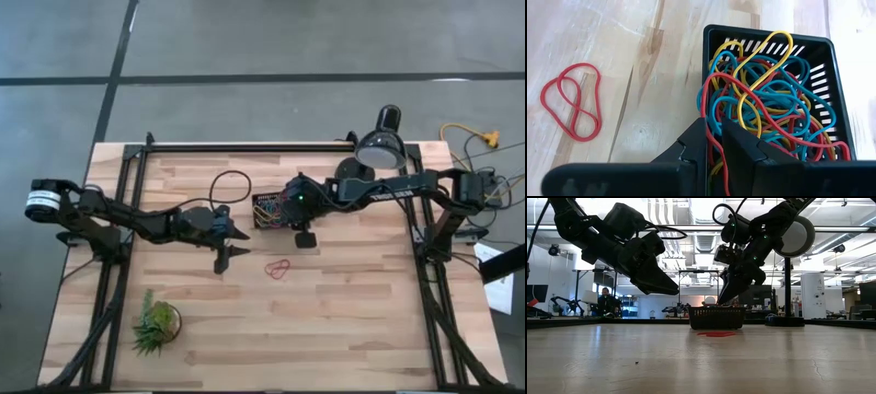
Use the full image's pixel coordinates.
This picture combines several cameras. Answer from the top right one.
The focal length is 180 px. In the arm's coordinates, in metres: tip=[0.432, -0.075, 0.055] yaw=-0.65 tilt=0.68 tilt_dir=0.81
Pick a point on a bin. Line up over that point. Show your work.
Bin: at (825, 49)
Where the gripper would land: (716, 128)
Offset right in the picture ≈ 0.098 m
Offset up in the picture ≈ 0.071 m
Picture right, in the arm's axes = (cos(yaw), sin(yaw)) = (cos(-0.65), sin(-0.65)) = (0.796, -0.605)
Picture up, in the arm's axes = (-sin(yaw), cos(yaw)) = (0.605, 0.796)
Move = offset right × picture right + offset up × picture up = 0.098 × (0.796, -0.605) + 0.071 × (0.605, 0.796) = (0.121, -0.003) m
Goal = tip + move = (0.432, -0.075) + (0.121, -0.003) = (0.553, -0.078) m
Distance to move = √(0.121² + (-0.003)²) = 0.121 m
Lined up before the move (within 0.02 m)? 0.121 ≥ 0.02, so no
